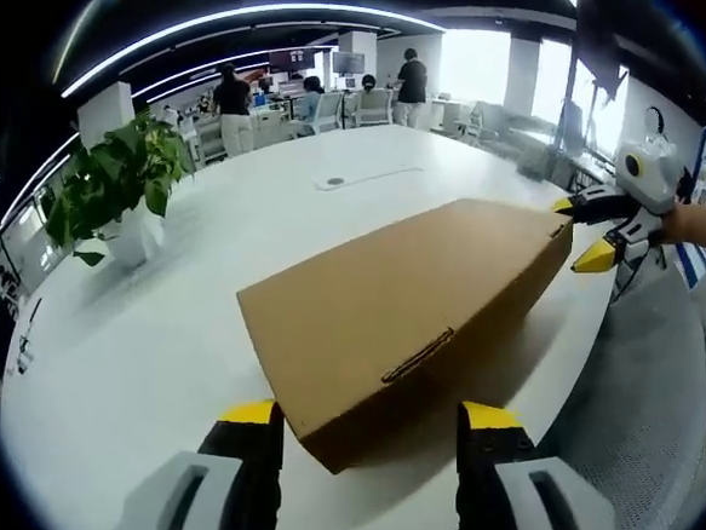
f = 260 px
<question>For this image, determine the depth of the closed brown cardboard shoe box at column 408, row 298. A rough figure will do.</question>
<answer>0.13 m.</answer>
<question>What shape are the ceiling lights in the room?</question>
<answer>They are long, thin strips that look curved in the photo.</answer>
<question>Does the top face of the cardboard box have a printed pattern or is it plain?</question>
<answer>The top face of the box is plain brown with no printed pattern.</answer>
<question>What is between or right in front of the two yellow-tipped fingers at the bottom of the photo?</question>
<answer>A brown cardboard box</answer>
